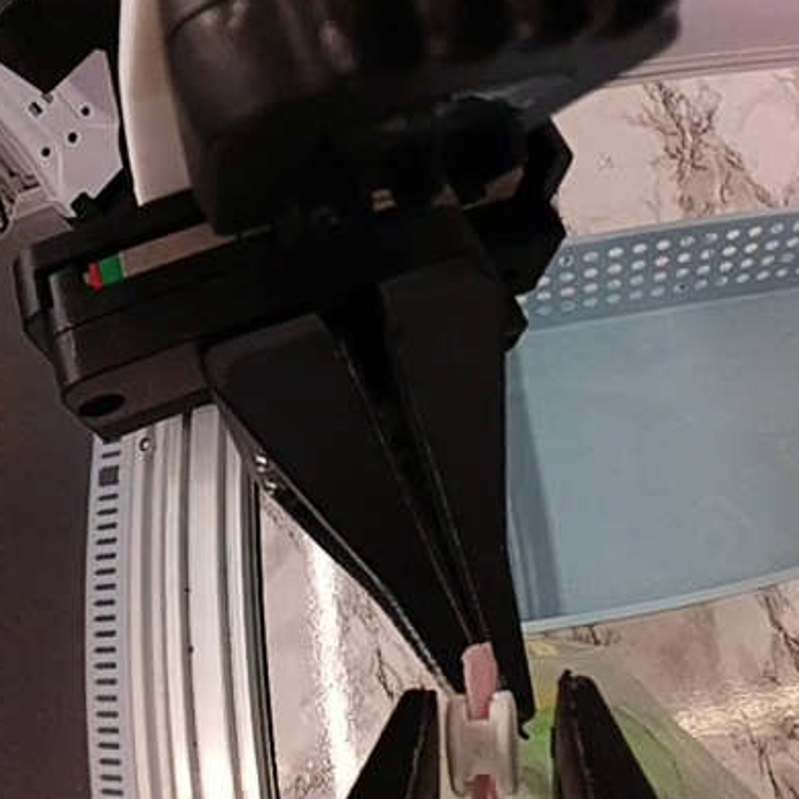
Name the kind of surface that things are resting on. They are on a pale, shiny surface with a dark-veined marble pattern.
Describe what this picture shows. A black gripper pinches a pink strip that passes through a small white piece between two dark jaws, with a light blue basket, a see-through bag and a curved metal rail nearby.
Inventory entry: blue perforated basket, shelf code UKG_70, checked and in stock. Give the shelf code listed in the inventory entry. UKG_70
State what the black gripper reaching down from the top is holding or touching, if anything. It is pinching the end of a thin pink strip.
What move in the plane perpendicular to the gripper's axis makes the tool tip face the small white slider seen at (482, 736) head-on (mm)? It needs 1 millimeter to the left and 14 millimeters down.
